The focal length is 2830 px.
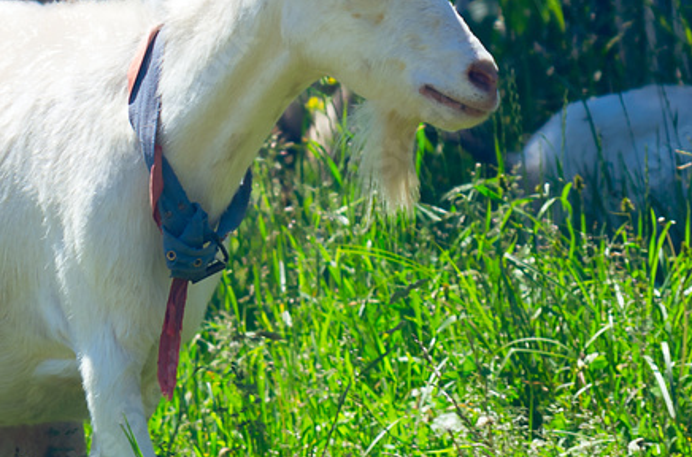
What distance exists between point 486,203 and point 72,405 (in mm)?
2639

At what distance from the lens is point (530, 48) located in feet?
33.5

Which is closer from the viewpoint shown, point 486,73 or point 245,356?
point 486,73

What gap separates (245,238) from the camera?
8417mm

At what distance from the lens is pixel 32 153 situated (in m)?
5.80

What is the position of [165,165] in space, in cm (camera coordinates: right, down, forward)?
(-34, -12, 543)

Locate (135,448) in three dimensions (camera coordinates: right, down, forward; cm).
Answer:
(-37, 39, 507)

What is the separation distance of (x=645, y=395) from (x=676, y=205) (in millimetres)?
2184

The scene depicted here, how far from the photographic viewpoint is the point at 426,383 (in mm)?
6805

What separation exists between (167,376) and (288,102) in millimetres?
619

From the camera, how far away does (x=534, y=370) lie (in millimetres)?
6497

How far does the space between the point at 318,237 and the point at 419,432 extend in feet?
6.20

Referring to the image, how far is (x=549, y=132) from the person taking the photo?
29.6 ft

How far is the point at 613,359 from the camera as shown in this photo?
6.36 meters

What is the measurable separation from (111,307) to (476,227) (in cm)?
273

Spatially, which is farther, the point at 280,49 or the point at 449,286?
the point at 449,286

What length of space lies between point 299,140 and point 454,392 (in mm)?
6072

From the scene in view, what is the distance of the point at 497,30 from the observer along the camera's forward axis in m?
10.3

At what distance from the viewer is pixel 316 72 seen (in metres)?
5.42

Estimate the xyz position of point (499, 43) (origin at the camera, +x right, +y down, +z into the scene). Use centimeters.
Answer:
(55, -66, 1015)

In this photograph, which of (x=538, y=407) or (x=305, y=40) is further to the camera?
(x=538, y=407)
